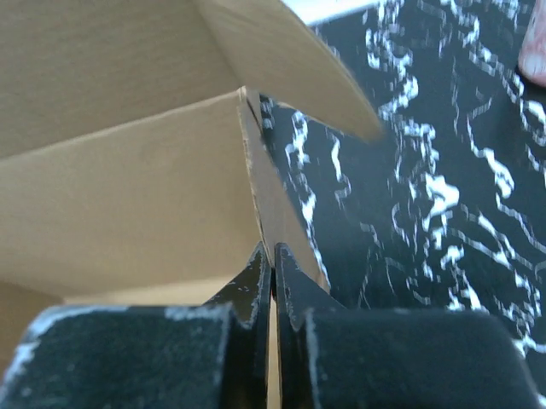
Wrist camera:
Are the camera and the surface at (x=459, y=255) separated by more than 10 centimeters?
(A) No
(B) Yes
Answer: B
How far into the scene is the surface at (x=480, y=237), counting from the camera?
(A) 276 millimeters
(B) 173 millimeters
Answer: A
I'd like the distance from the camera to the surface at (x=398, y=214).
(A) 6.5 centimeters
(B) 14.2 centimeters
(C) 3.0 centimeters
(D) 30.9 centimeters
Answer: D
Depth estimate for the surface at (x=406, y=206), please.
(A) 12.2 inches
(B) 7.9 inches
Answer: A
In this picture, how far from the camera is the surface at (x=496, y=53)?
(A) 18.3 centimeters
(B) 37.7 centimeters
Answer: B
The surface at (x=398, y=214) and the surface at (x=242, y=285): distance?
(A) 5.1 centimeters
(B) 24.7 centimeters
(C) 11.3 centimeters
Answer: B
